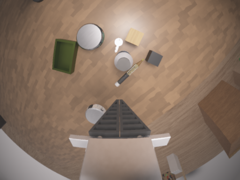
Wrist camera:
[request] Next, the distance between the marker at 128,73 and the bottle at 123,61. In mm, please.
[reply] 117 mm
[request] farther from camera: the tray at 65,55 or the can at 90,36?
[reply] the tray
[request] Which one is deeper in the image, the bottle at 123,61 or the block at 134,36?
[reply] the block
[request] camera to the marker at 128,73 distance pls
In mm, please.
[reply] 341 mm
[request] If you measured straight from the point at 61,12 to the can at 90,36 with a ruler, what would you get, in mm?
[reply] 170 mm
[request] Give the depth of the key at 118,44 relative to the camera. In mm, please.
[reply] 311 mm
[request] In this picture, how far from the camera is the point at 184,141, in mm?
[reply] 1478 mm
[request] What's the length of the vector from the block at 134,36 to the tray at 65,55, in mm?
[reply] 245 mm
